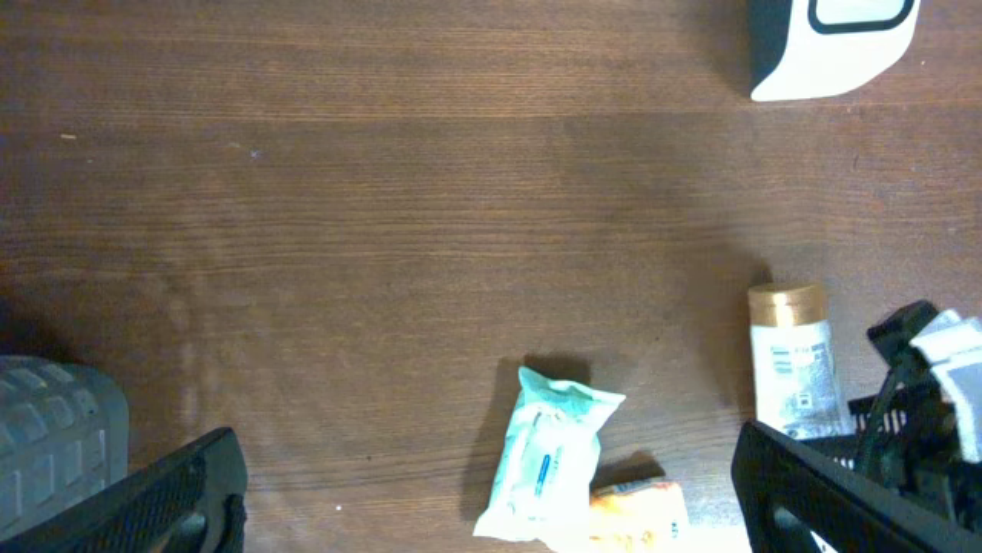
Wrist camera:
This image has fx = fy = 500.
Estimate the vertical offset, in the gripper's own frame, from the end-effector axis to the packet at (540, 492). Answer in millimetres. 216 down
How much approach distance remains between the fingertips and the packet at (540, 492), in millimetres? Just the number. 175
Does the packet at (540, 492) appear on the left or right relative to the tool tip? right
